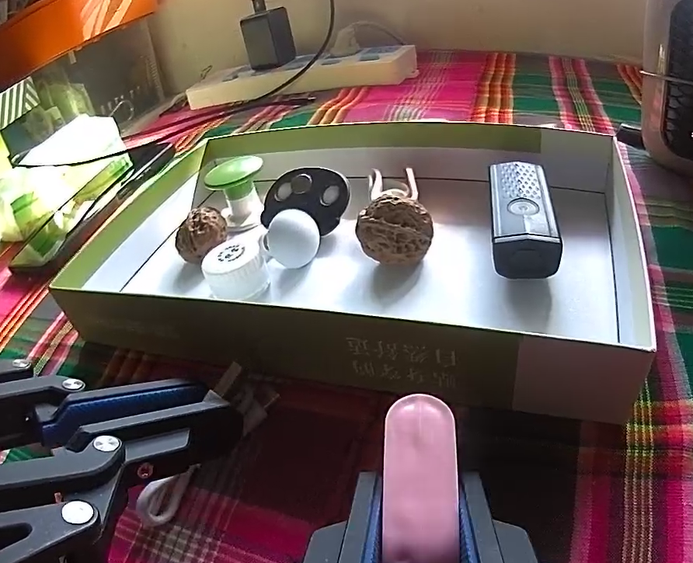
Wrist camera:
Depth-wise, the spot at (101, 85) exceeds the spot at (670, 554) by 43.1 cm.
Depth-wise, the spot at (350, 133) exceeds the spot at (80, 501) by 17.5 cm.
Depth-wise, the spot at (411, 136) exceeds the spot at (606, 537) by 14.5 cm.
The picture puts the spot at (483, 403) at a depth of 13.9 cm.
